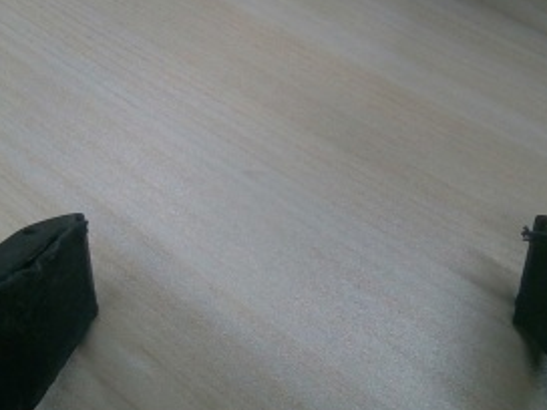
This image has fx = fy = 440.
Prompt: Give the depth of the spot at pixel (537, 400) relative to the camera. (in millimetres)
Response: 91 millimetres

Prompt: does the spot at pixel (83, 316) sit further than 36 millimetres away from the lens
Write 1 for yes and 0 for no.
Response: 1

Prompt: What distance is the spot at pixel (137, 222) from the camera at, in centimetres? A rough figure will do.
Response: 11 centimetres

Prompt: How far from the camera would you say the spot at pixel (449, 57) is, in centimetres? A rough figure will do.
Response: 13 centimetres

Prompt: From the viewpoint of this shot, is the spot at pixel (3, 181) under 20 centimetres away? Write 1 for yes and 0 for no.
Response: 1

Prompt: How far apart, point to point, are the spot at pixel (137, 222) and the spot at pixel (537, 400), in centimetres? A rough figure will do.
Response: 10 centimetres

